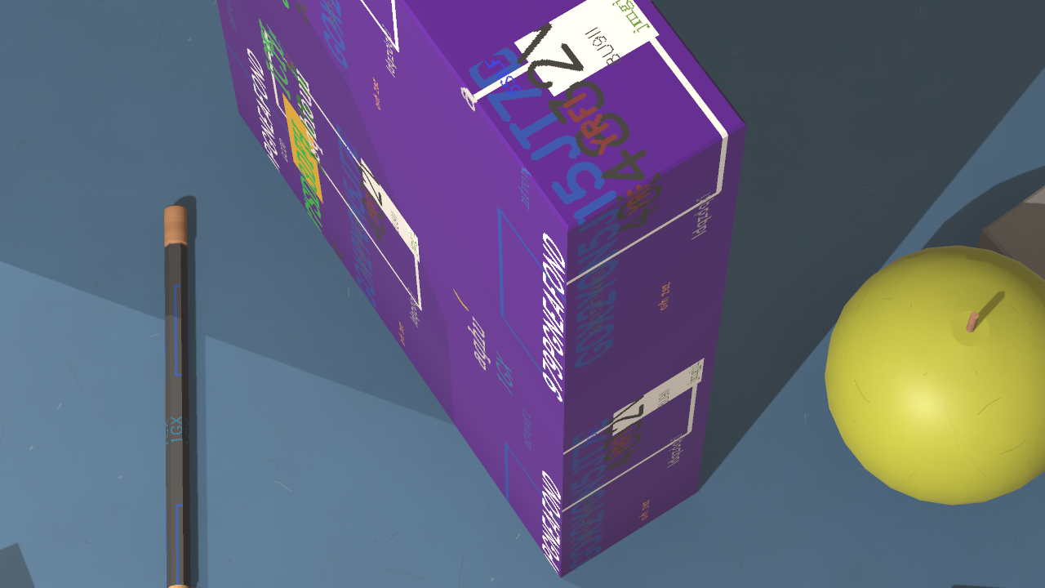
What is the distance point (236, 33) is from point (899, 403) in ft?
0.78

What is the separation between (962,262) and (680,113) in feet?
0.73

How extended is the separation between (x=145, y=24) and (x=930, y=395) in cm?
30.7

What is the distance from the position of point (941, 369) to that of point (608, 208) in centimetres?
21.9

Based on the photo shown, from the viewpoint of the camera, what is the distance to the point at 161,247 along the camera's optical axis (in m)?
1.03

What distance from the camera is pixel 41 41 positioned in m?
1.06

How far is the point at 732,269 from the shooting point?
1.03 meters

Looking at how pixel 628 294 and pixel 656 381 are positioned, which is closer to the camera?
pixel 628 294

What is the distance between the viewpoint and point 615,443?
90.5 centimetres

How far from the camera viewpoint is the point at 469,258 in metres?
0.86

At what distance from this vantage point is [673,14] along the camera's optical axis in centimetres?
106.7

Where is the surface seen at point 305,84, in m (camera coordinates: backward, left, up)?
(-0.927, 0.064, 0.062)

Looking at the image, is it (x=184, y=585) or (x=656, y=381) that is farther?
(x=184, y=585)

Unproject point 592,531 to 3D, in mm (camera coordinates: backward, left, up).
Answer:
(-964, -22, -73)

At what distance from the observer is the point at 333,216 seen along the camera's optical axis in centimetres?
100.1

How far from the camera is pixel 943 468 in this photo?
3.102 ft

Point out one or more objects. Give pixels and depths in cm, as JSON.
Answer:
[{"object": "box", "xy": [519, 226], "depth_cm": 78.6}]

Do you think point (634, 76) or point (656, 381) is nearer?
point (634, 76)
